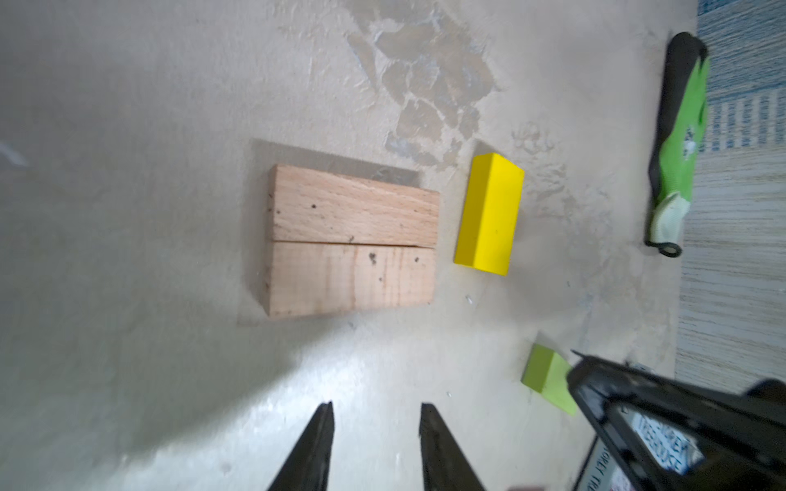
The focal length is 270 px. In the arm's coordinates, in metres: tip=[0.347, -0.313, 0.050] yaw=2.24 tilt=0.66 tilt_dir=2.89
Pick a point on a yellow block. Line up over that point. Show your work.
Yellow block: pixel (495, 186)
Spot straight below the gripper: (335, 353)
Offset right in the picture ≈ 0.090 m
Offset up in the picture ≈ 0.072 m
Picture right, in the arm's axes = (cos(yaw), sin(yaw)) = (cos(2.24), sin(2.24)) = (-0.620, 0.784)
Picture up, in the arm's axes = (-sin(yaw), cos(yaw)) = (-0.784, -0.620)
Move = offset right × picture right + offset up × picture up = 0.090 × (-0.620, 0.784) + 0.072 × (-0.784, -0.620) = (-0.112, 0.026) m
Goal = tip + move = (0.347, -0.313) + (-0.112, 0.026) = (0.235, -0.287) m
Distance to move = √((-0.112)² + 0.026²) = 0.115 m
Lined up before the move (within 0.02 m)? 0.115 ≥ 0.02, so no
